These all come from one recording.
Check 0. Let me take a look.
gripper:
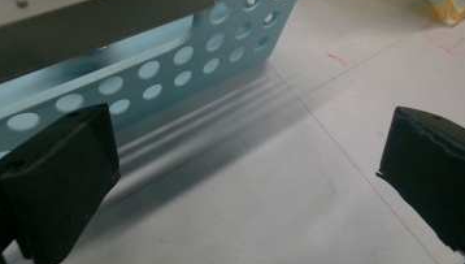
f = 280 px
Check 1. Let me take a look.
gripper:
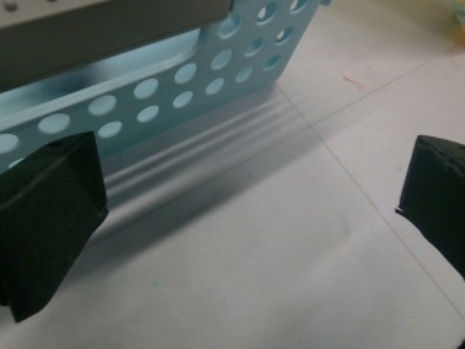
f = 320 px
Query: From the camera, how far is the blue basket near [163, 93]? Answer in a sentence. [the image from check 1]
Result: It's 11.3 cm away.
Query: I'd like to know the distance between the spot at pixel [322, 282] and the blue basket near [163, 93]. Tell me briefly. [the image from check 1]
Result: Best guess: 9.5 cm.
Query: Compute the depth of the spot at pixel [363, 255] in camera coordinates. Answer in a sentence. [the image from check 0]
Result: The depth is 12.4 cm.
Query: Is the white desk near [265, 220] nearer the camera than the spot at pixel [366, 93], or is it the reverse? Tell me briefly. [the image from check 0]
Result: Going with the white desk near [265, 220].
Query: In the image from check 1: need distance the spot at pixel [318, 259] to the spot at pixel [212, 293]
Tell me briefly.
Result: About 4.6 cm.
